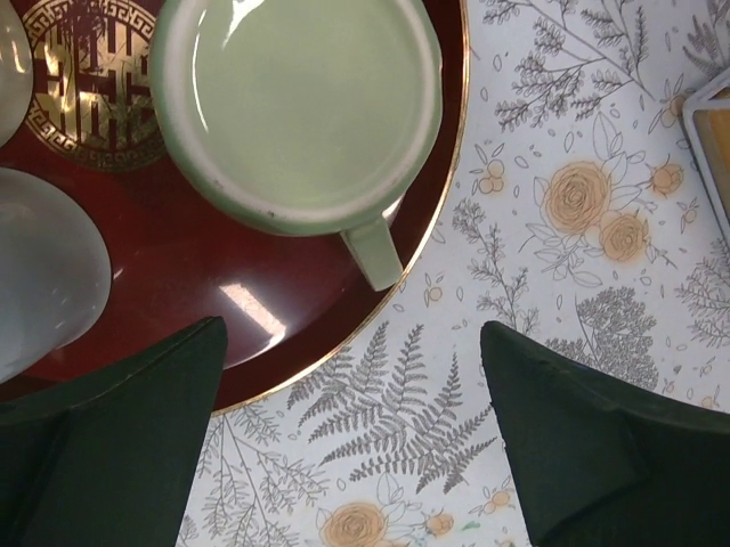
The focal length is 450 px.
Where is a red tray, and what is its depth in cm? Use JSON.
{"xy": [292, 296], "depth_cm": 22.3}
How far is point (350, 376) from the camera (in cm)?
24.8
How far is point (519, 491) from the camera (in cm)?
11.6
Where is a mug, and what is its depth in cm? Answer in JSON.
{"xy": [298, 108], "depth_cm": 11.7}
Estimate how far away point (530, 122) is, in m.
0.225
